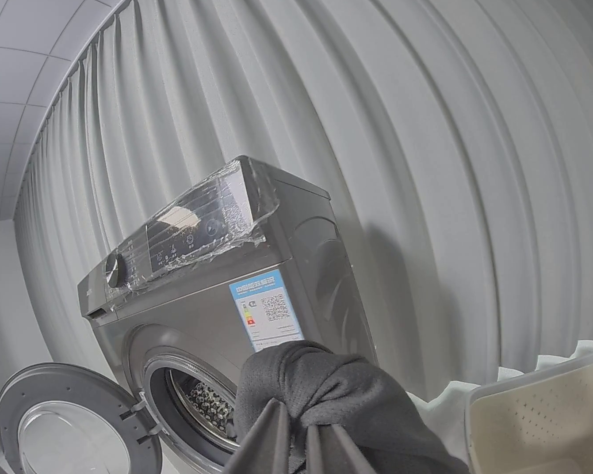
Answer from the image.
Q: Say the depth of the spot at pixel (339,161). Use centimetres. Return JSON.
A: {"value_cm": 78.3}
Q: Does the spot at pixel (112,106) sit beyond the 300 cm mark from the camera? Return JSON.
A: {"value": false}
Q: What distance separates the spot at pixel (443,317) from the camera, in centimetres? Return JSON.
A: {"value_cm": 67.8}
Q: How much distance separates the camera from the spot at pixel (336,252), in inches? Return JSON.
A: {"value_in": 18.4}
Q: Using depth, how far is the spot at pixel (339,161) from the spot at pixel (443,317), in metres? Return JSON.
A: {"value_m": 0.648}
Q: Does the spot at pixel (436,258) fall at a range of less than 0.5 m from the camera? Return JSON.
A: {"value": false}
